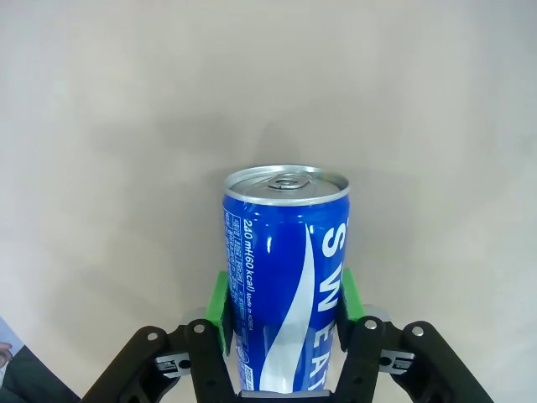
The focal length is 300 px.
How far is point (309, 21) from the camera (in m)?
0.119
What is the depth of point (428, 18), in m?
0.110
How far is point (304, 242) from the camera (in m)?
0.104
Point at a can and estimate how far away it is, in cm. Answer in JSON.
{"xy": [286, 211], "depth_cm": 10.1}
